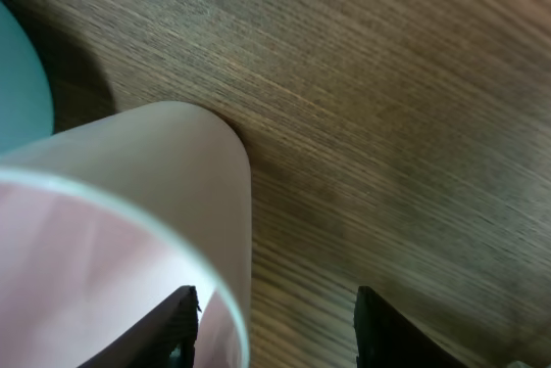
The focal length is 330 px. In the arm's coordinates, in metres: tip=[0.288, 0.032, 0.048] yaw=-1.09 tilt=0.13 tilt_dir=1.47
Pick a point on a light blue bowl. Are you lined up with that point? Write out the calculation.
Light blue bowl: at (2, 105)
Going straight down, the gripper lands at: (291, 209)
Error right in the image ≈ -0.098 m
Error up in the image ≈ 0.049 m
Image right, in the arm's axes = (cos(yaw), sin(yaw)) = (cos(-1.09), sin(-1.09)) = (0.462, -0.887)
Image up, in the arm's axes = (-sin(yaw), cos(yaw)) = (0.887, 0.462)
Move = error right × image right + error up × image up = -0.098 × (0.462, -0.887) + 0.049 × (0.887, 0.462) = (-0.002, 0.110) m
Goal = tip + move = (0.288, 0.032) + (-0.002, 0.110) = (0.286, 0.142) m
Distance to move = √((-0.002)² + 0.110²) = 0.110 m
Lined up (within 0.02 m)? 0.110 ≥ 0.02, so no
